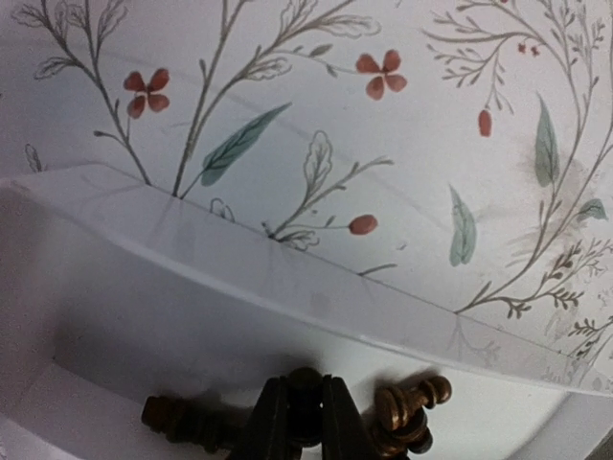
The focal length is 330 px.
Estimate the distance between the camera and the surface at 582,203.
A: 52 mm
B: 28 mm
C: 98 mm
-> C
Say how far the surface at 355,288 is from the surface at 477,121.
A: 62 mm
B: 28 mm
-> A
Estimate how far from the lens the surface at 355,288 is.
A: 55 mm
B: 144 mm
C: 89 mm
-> C
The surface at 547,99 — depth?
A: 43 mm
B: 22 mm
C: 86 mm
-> C
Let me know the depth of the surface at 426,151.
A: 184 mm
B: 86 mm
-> B
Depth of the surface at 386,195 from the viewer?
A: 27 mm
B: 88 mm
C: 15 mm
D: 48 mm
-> B
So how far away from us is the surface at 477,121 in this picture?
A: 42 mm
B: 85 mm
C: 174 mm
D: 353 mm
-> B
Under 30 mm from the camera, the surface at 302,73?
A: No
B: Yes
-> A
